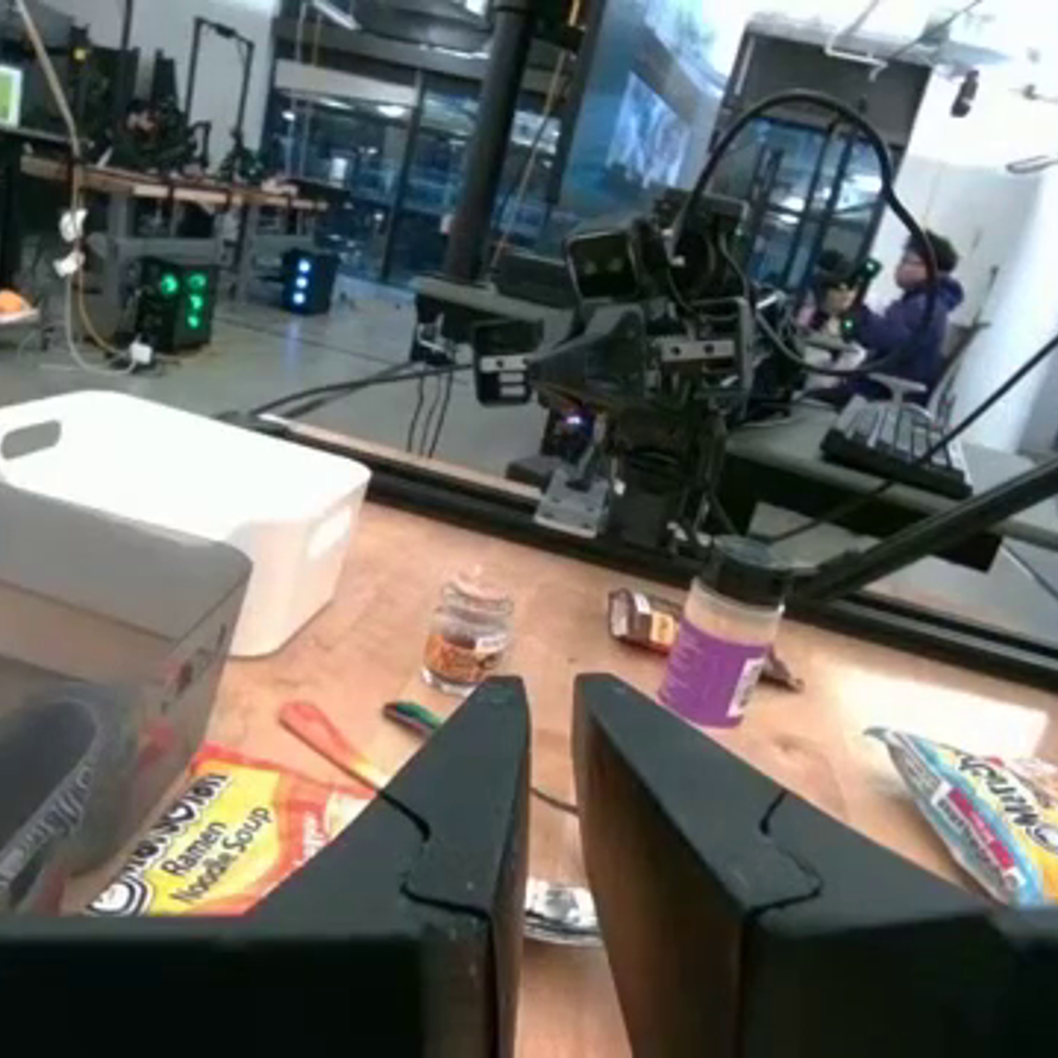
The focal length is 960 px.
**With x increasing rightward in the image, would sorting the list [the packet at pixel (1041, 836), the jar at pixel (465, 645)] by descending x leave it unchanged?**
Yes.

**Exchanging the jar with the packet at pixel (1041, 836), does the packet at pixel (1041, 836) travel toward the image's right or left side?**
Left.

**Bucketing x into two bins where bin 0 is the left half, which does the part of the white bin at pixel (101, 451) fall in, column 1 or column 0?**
Column 0.

